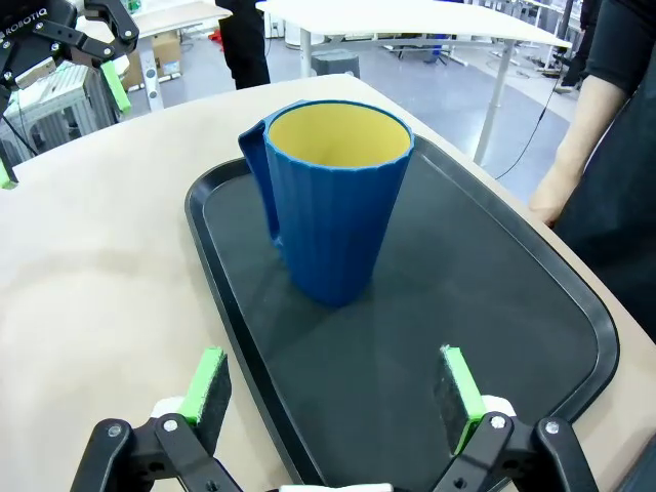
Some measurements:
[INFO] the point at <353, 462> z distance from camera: 0.18m
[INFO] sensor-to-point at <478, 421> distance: 0.09m
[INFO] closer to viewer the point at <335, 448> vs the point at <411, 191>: The point at <335, 448>
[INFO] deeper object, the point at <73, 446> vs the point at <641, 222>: The point at <641, 222>
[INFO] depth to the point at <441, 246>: 0.30m
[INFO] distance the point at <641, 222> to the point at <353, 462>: 0.34m
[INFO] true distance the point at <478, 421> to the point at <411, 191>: 0.28m
